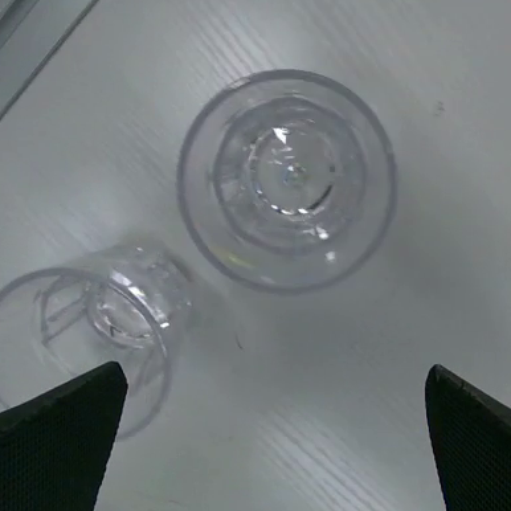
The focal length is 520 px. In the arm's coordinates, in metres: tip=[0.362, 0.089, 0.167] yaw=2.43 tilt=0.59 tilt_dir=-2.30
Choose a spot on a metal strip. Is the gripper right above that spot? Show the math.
Metal strip: pixel (37, 21)
Spot straight below the gripper: (281, 266)
Gap right in the picture ≈ -0.125 m
Gap up in the picture ≈ 0.127 m
Picture right, in the arm's axes = (cos(yaw), sin(yaw)) = (cos(2.43), sin(2.43)) = (-0.757, 0.653)
Picture up, in the arm's axes = (-sin(yaw), cos(yaw)) = (-0.653, -0.757)
Move = gap right × picture right + gap up × picture up = -0.125 × (-0.757, 0.653) + 0.127 × (-0.653, -0.757) = (0.012, -0.178) m
Goal = tip + move = (0.362, 0.089) + (0.012, -0.178) = (0.374, -0.089) m
Length of the move = √(0.012² + (-0.178)²) = 0.178 m
Lined up (within 0.02 m)? 0.178 ≥ 0.02, so no
